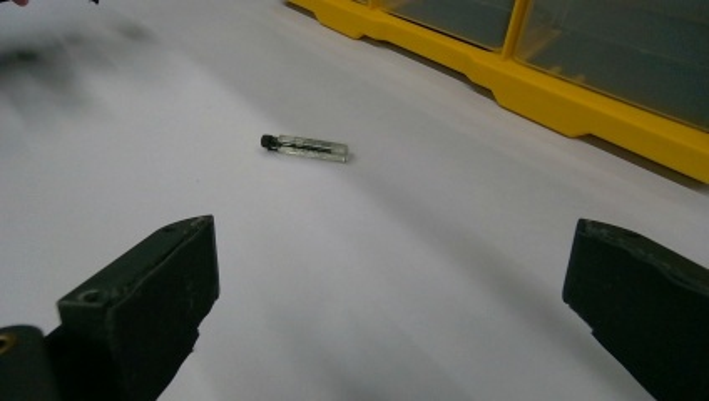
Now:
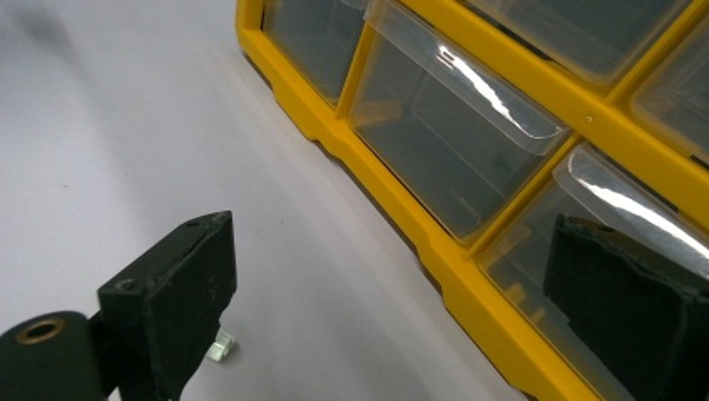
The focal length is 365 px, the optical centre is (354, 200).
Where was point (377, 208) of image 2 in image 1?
[425, 63]
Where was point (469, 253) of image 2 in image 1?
[503, 54]
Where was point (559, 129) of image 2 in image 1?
out of view
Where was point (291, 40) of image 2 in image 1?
out of view
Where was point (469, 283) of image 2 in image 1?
[511, 72]
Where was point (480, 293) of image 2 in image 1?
[522, 75]
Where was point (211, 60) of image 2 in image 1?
[263, 15]
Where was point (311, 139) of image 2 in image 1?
[358, 37]
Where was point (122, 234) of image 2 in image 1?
[254, 121]
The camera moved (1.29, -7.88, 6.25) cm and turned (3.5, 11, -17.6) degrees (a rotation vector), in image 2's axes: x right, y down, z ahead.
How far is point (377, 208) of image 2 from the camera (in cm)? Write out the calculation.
Match in image 1: (425, 63)
Lens distortion: small
Corrected for the turn = (425, 63) rotated by (-3.5, -11, 17.6) degrees = (387, 107)
Shift in y = 107 - 208 = -101 px
Pixels from centre = 107 - 200 = -93 px
Depth = (focal length * move down - pixels from centre * move ahead) / shift = (365 * (-7.88) - (-93) * 6.25) / (-101) = (-2876.2 - (-581.25)) / (-101) = -2294.95 / (-101) = 22.7 cm
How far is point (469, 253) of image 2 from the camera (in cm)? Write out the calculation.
Match in image 1: (503, 54)
Lens distortion: small
Corrected for the turn = (503, 54) rotated by (-3.5, -11, 17.6) degrees = (455, 125)
Shift in y = 125 - 253 = -128 px
Pixels from centre = 125 - 200 = -75 px
Depth = (focal length * move down - pixels from centre * move ahead) / shift = (365 * (-7.88) - (-75) * 6.25) / (-128) = (-2876.2 - (-468.75)) / (-128) = -2407.45 / (-128) = 18.8 cm
